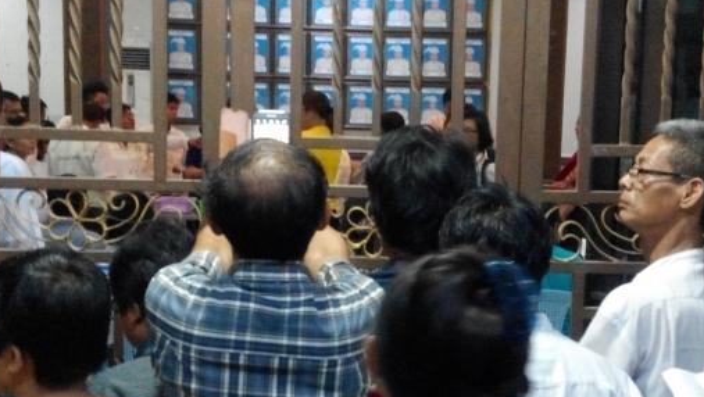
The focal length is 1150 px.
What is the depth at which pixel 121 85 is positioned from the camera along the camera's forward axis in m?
2.63

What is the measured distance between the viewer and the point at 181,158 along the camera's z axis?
3.66m

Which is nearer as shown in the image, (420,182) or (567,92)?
(420,182)

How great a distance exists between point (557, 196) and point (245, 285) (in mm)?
1148

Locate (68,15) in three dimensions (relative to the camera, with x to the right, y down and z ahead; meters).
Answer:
(-0.62, -0.40, 2.59)

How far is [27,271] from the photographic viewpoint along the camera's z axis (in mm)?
1715

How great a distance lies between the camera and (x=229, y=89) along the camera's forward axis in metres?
2.90

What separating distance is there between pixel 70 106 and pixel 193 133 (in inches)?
144

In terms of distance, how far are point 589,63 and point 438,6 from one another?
110 inches

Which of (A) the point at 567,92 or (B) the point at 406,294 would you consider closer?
(B) the point at 406,294

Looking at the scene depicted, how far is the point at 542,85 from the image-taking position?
8.71 feet

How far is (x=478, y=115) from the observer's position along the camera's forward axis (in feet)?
15.9

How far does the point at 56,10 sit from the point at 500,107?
4645 millimetres

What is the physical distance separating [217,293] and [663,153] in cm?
102

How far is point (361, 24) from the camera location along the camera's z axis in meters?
4.54

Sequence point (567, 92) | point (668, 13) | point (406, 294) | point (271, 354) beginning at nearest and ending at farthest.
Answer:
1. point (406, 294)
2. point (271, 354)
3. point (668, 13)
4. point (567, 92)

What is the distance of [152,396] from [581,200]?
1.17 meters

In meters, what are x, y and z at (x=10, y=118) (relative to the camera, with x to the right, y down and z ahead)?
(-1.31, -0.30, 4.49)

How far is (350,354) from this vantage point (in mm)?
1723

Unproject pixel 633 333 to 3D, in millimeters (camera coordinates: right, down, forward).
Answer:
(519, 249, 2082)

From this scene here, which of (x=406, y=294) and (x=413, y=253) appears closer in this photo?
(x=406, y=294)

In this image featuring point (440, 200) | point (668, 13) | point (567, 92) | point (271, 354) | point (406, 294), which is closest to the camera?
point (406, 294)

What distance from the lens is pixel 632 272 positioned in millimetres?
2670
